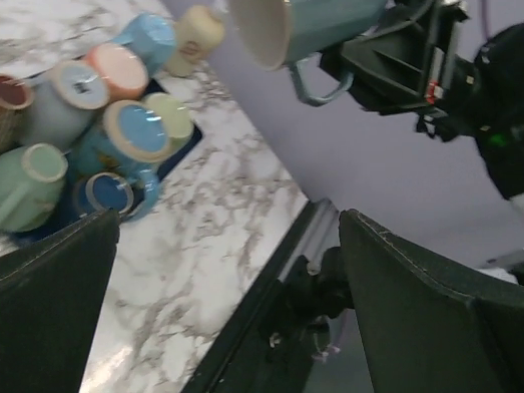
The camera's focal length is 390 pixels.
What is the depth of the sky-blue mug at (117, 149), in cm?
42.9
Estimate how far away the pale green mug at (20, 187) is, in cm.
40.0
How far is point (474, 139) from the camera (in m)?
0.395
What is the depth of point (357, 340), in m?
0.735
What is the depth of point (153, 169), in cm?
46.0
